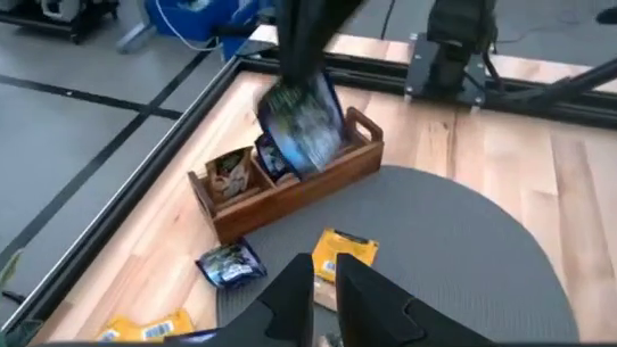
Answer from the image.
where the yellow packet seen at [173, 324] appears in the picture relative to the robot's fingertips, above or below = below
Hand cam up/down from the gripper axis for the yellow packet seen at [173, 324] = down
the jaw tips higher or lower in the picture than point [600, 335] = higher
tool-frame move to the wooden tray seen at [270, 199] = 3.7cm to the left; 8.3cm down; 31.5cm forward
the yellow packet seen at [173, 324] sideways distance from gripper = 13.2cm to the left
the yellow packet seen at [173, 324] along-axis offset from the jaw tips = 21.6cm
